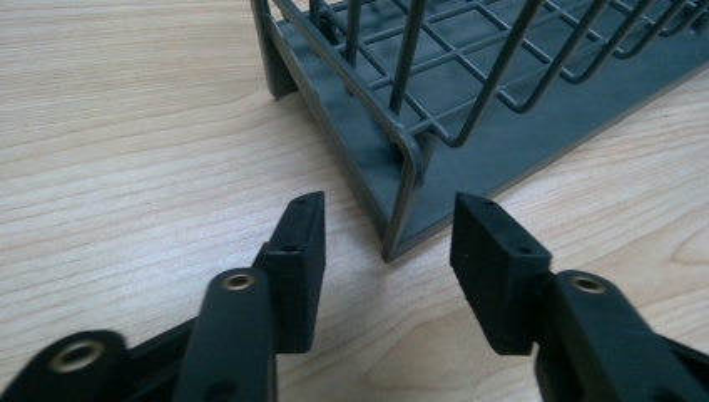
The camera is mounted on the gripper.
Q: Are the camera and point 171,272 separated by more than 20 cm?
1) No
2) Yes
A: 1) No
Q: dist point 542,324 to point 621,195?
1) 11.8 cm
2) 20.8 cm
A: 1) 11.8 cm
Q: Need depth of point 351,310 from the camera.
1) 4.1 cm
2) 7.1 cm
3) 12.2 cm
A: 3) 12.2 cm
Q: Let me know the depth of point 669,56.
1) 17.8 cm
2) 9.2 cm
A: 1) 17.8 cm
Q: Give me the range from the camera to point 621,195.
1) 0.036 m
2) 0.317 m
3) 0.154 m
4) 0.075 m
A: 3) 0.154 m
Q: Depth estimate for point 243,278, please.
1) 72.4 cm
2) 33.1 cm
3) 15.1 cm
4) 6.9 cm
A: 4) 6.9 cm
